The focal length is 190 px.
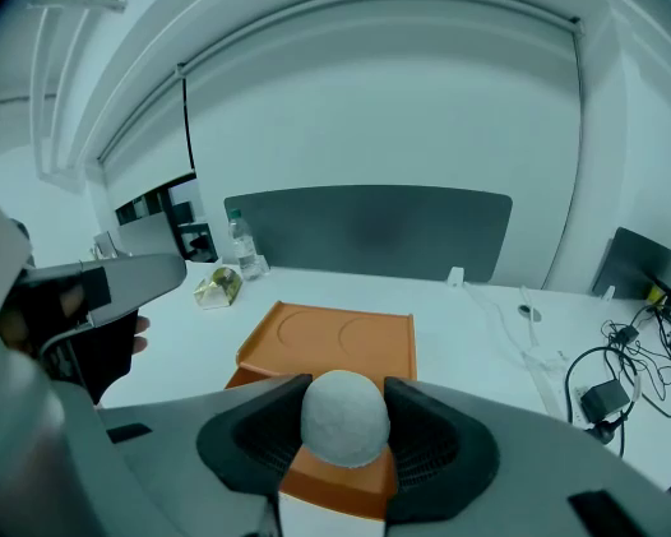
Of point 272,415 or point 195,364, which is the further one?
point 195,364

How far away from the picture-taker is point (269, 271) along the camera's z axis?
0.675 meters

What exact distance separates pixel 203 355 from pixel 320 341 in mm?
286

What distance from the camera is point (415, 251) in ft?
1.627

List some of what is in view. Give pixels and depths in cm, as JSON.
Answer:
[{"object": "box", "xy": [327, 342], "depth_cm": 28.1}, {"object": "ball", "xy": [346, 420], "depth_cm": 7.3}, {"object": "dark divider screen", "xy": [371, 225], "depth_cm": 49.9}]

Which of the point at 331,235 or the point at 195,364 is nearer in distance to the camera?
the point at 195,364

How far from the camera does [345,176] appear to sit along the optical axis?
713 millimetres

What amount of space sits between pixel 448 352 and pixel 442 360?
0.025m

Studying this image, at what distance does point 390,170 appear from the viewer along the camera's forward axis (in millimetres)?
652

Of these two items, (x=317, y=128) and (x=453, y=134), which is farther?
(x=317, y=128)

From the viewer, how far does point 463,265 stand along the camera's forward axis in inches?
18.32

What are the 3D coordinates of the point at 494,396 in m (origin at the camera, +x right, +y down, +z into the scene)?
(0.257, 0.205, 0.217)

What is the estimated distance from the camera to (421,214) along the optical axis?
1.459 feet

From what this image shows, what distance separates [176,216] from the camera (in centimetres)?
206.1

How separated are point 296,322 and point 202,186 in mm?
1086

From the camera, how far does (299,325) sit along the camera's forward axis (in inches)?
12.48

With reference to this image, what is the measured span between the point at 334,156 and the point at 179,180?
42.03 inches

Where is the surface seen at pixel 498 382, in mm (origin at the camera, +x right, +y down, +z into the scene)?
(279, 192, 236)
